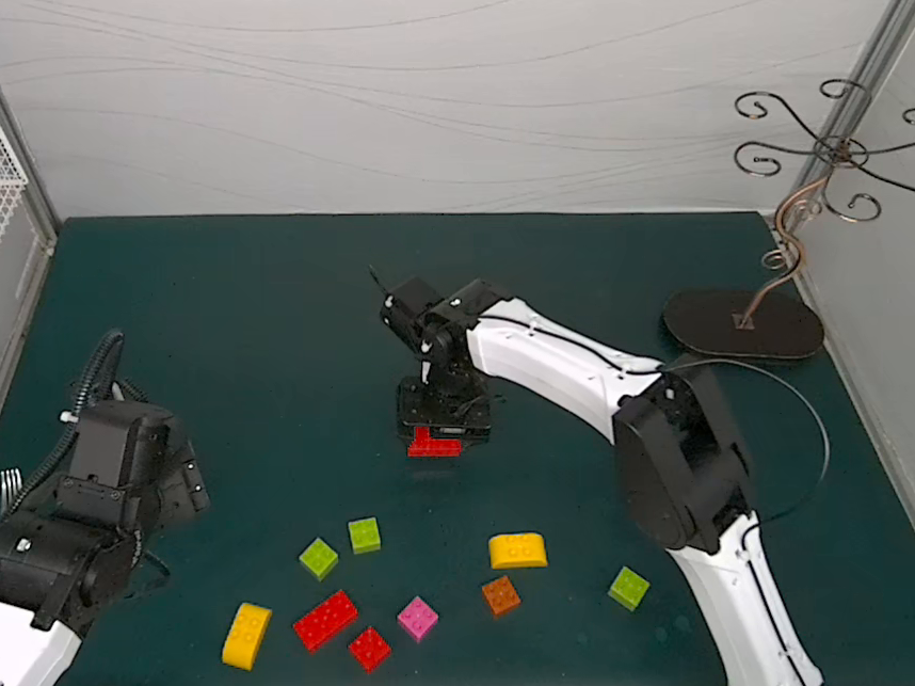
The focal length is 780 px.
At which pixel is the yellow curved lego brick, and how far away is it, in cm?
(507, 549), 88.7 cm
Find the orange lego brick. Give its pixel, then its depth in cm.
(501, 594), 85.3 cm
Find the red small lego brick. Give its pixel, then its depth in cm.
(370, 649), 81.3 cm
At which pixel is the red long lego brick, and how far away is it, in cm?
(321, 626), 82.6 cm
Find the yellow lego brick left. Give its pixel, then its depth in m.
(251, 622), 0.832 m
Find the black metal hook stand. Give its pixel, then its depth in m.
(716, 321), 1.100 m
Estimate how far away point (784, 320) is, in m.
1.096
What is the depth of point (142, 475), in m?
0.577
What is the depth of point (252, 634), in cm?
82.2
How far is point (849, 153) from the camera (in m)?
0.868
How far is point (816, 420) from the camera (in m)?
0.554
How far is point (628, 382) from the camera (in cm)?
61.0
